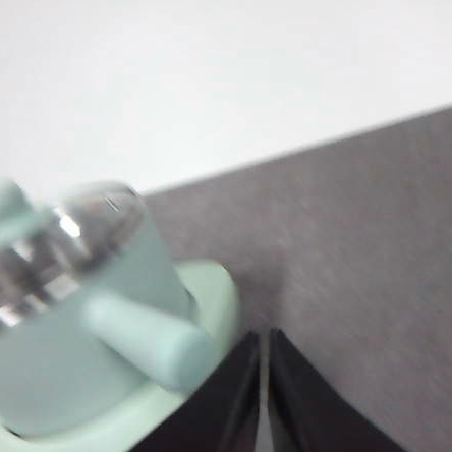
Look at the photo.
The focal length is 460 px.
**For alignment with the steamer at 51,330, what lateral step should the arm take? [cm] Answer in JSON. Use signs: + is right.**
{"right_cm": -11.4}

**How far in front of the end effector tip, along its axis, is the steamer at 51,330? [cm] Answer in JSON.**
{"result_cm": 11.0}

